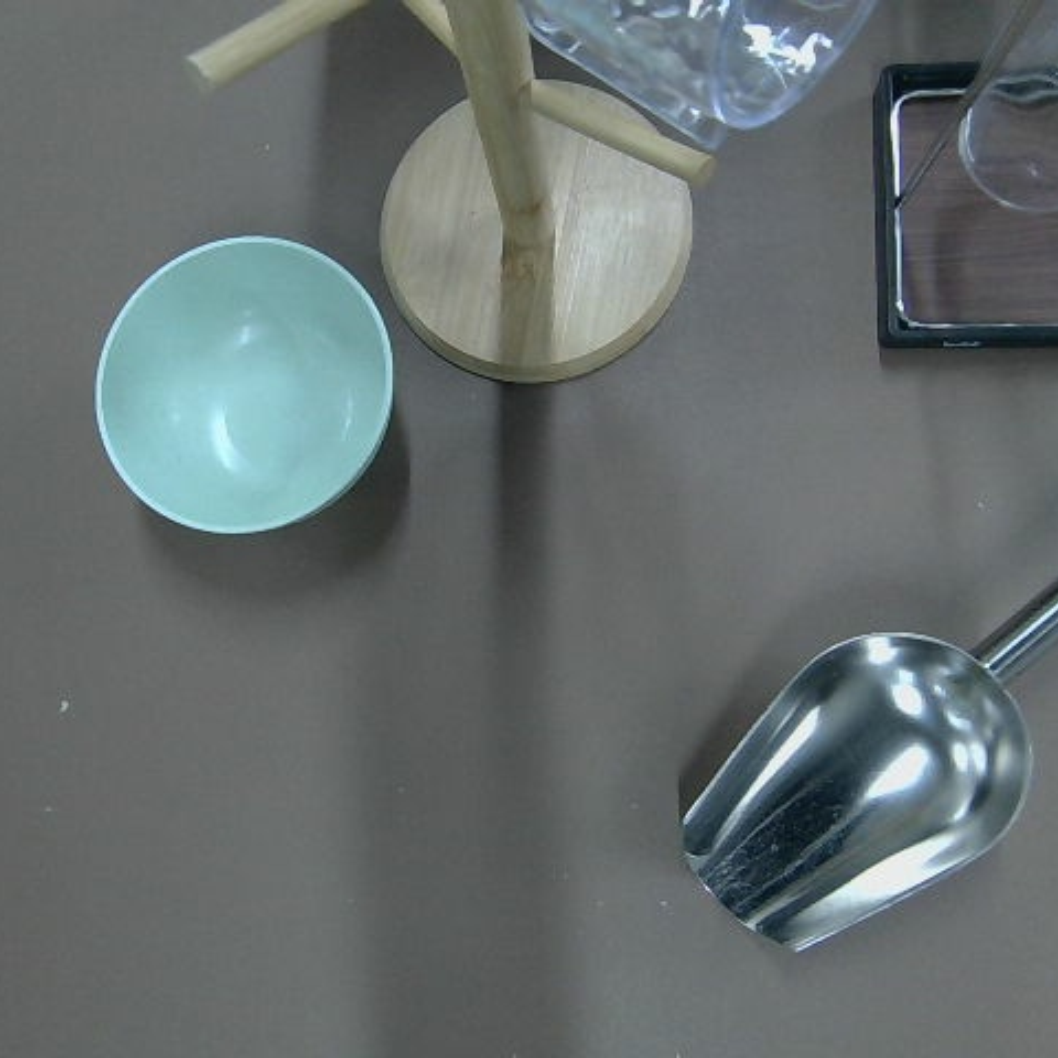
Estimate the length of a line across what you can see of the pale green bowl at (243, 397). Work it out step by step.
Actual size ≈ 13.2 cm
Edge pixels: (98, 385), (391, 385)
Size in the image = 391 − 98 = 293 px
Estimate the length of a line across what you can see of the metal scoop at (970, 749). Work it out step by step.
Actual size ≈ 8.1 cm
Edge pixels: (907, 636), (1011, 822)
Size in the image = √((1011 − 907)² + (822 − 636)²) = 213 px
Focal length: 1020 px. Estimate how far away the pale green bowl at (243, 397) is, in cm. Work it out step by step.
Depth = focal length × actual size / size in the image = 1020 × 13.2 / 293 = 46.0 cm
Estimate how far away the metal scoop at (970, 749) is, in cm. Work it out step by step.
Depth = focal length × actual size / size in the image = 1020 × 8.1 / 213 = 38.8 cm
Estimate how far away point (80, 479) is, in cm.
51.0
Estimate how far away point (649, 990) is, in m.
0.442
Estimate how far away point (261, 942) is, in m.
0.466
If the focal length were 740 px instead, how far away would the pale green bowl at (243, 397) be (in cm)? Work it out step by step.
Depth = focal length × actual size / size in the image = 740 × 13.2 / 293 = 33.3 cm
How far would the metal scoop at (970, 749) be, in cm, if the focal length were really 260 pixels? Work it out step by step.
Depth = focal length × actual size / size in the image = 260 × 8.1 / 213 = 9.9 cm
